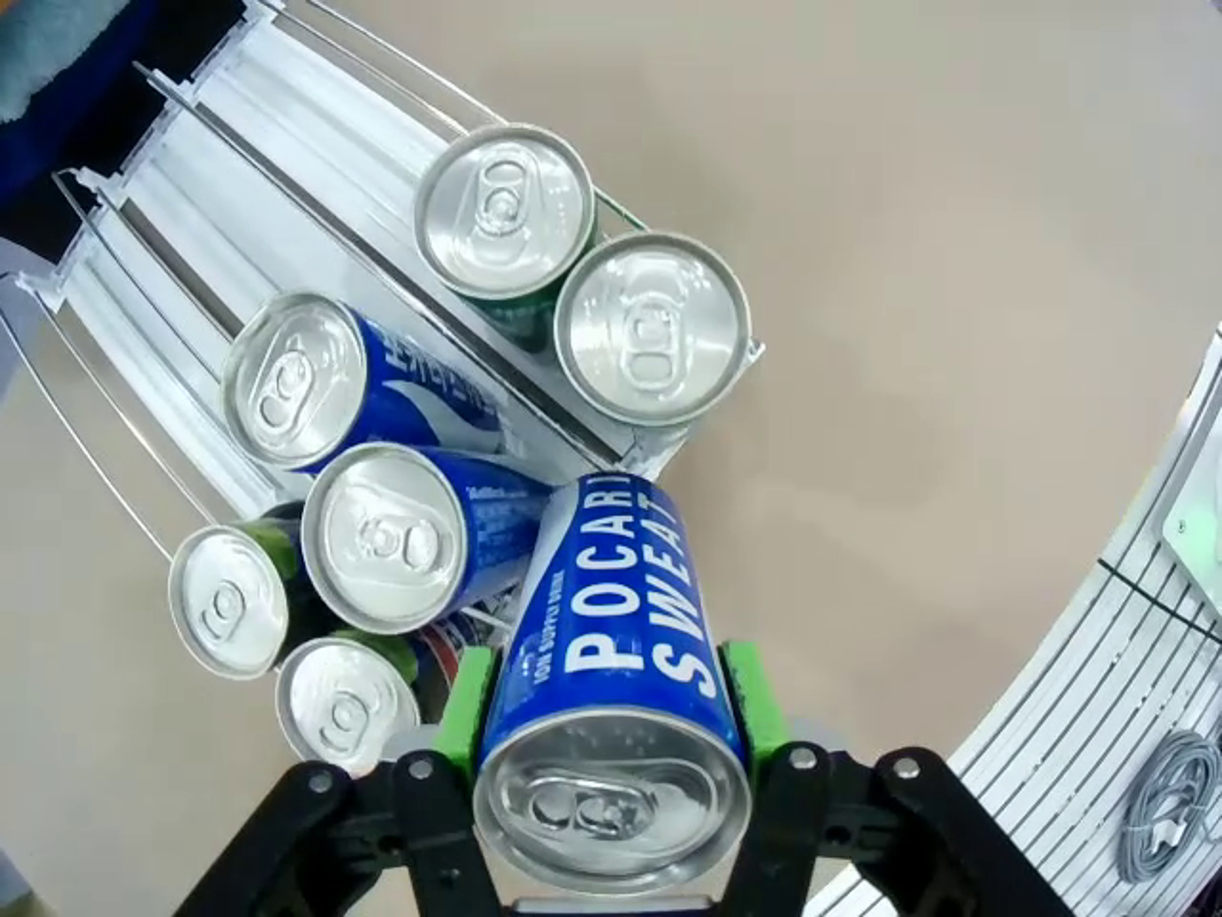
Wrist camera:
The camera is 32.1 cm above the floor.
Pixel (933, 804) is 23.0 cm above the floor.
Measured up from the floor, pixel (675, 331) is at 13.9 cm.
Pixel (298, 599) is 11.9 cm above the floor.
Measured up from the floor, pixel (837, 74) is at 0.0 cm.
